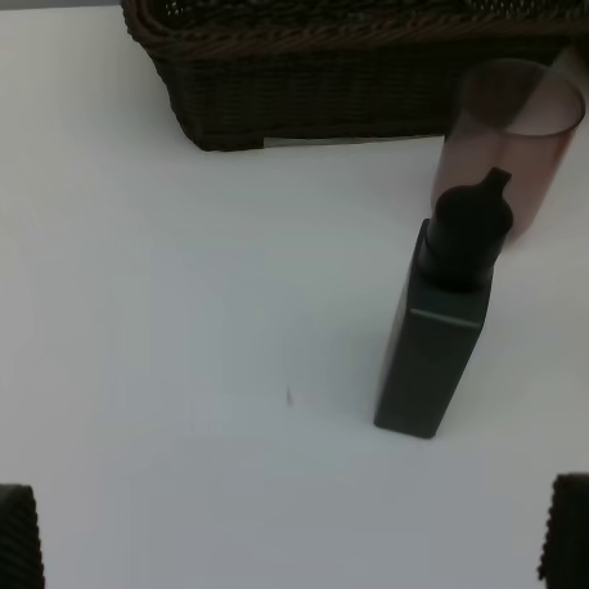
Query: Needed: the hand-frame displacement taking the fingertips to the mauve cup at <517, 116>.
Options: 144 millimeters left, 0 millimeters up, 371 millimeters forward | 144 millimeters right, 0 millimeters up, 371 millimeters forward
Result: 144 millimeters right, 0 millimeters up, 371 millimeters forward
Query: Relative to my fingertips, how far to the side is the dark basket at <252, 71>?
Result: 13 millimeters left.
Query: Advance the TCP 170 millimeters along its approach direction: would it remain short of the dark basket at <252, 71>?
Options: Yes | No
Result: Yes
